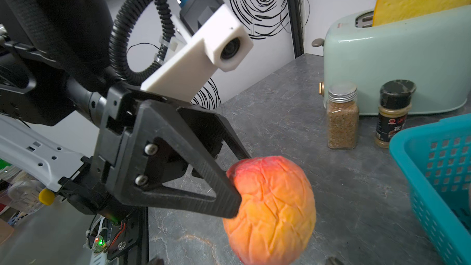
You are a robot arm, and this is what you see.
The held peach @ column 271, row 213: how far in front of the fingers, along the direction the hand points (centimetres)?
0.8
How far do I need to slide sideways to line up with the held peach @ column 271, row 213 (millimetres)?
right: 14
